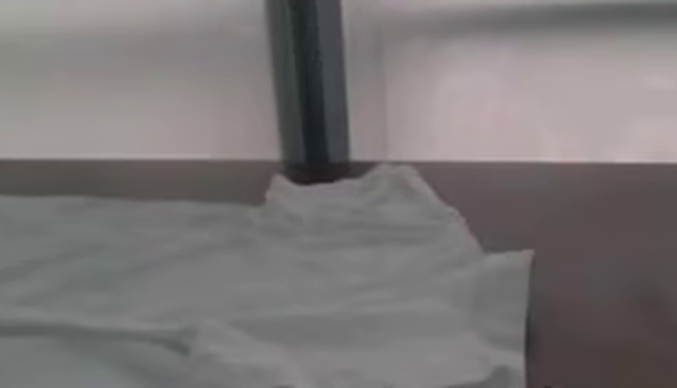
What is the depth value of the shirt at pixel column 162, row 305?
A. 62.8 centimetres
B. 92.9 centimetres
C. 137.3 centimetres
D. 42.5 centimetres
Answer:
D
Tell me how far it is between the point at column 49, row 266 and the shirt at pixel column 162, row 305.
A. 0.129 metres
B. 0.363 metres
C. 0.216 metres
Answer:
A
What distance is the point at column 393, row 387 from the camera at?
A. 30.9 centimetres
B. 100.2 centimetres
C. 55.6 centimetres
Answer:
A
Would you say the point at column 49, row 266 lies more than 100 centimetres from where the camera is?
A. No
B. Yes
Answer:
A
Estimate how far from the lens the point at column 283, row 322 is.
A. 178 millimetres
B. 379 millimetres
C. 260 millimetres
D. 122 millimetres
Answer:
B
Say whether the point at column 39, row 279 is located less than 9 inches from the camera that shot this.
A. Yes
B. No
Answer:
B
